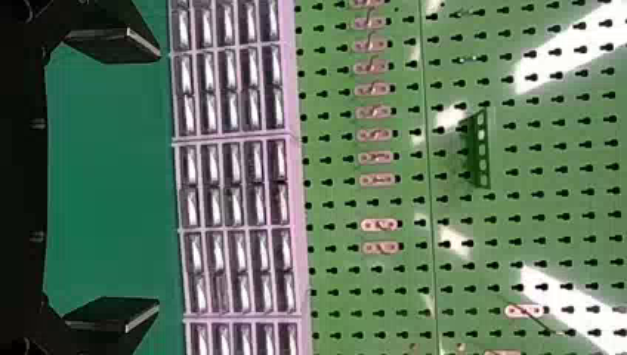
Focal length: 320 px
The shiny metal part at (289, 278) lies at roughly 57.4 centimetres from the camera.
